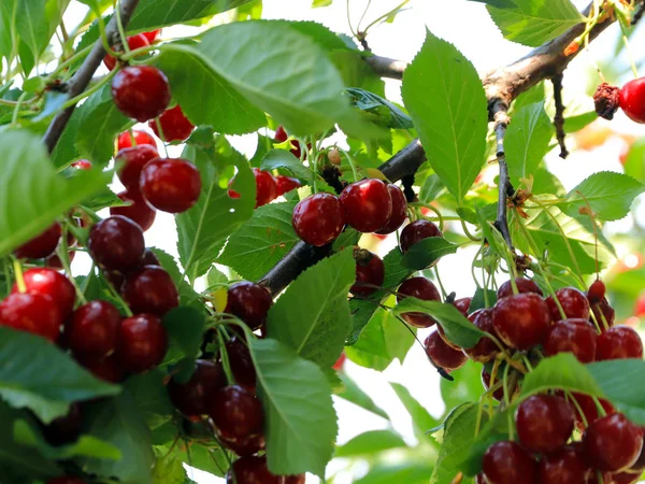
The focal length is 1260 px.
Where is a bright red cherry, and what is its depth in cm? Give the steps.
Location: (141, 91)
Edge pixels: (112, 80), (168, 103)
Size in pixels = √((168 - 112)² + (103 - 80)²) = 61 px
Physical size ≈ 2.2 cm
Distance from the camera = focal length × physical size / size in pixels = 1260 × 2.2 / 61 = 45.4 cm
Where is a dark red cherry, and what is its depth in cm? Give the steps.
Location: (170, 184)
Edge pixels: (141, 178), (200, 190)
Size in pixels = √((200 - 141)² + (190 - 178)²) = 60 px
Physical size ≈ 2.2 cm
Distance from the camera = focal length × physical size / size in pixels = 1260 × 2.2 / 60 = 46.2 cm
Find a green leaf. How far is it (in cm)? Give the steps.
Location: (447, 112)
Edge pixels: (430, 32), (462, 200)
Size in pixels = √((462 - 430)² + (200 - 32)²) = 171 px
Physical size ≈ 7.4 cm
Distance from the camera = focal length × physical size / size in pixels = 1260 × 7.4 / 171 = 54.5 cm
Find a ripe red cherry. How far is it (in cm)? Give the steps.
Location: (51, 287)
Edge pixels: (24, 273), (75, 300)
Size in pixels = √((75 - 24)² + (300 - 273)²) = 58 px
Physical size ≈ 1.9 cm
Distance from the camera = focal length × physical size / size in pixels = 1260 × 1.9 / 58 = 41.3 cm
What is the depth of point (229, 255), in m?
0.61
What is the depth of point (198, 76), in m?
0.51
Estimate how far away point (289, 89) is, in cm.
42.0
